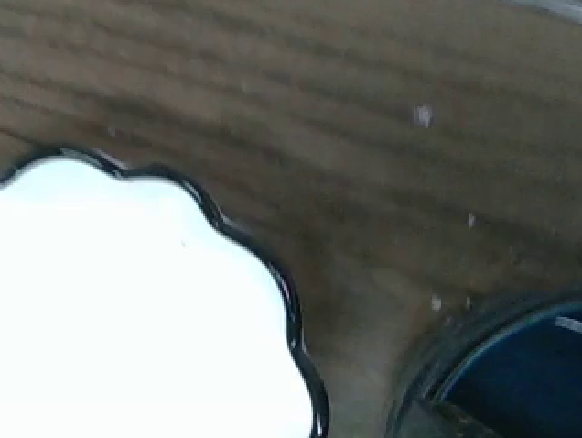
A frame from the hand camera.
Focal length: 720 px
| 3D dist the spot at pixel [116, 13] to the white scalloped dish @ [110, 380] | 4.9in. |
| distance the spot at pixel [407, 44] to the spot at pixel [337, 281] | 3.1in. |
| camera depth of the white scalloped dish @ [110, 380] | 8.9in. |
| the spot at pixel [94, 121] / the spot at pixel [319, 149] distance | 3.0in. |
